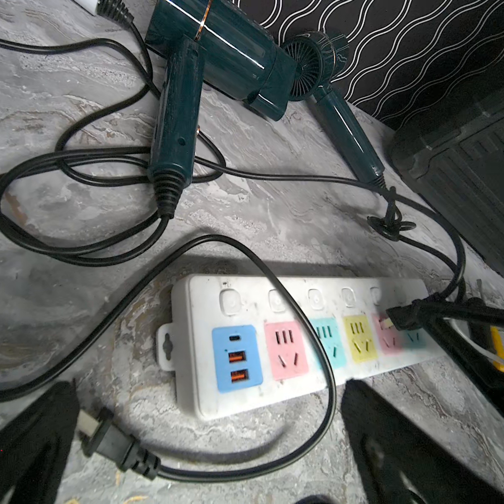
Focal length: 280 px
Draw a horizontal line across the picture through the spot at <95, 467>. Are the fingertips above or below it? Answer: above
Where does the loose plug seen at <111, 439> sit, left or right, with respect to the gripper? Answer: left
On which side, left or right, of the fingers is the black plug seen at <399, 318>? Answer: right
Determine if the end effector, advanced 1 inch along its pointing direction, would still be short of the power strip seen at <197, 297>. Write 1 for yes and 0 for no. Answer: 1
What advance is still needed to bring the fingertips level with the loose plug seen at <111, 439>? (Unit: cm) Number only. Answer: 1.7
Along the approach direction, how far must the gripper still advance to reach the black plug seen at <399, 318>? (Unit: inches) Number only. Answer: 5.1
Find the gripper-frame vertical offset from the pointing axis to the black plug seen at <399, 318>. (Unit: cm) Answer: down: 8.3
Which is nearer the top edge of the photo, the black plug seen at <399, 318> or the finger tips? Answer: the black plug seen at <399, 318>
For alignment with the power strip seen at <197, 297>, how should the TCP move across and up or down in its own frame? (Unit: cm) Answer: left: 0.9; down: 2.2
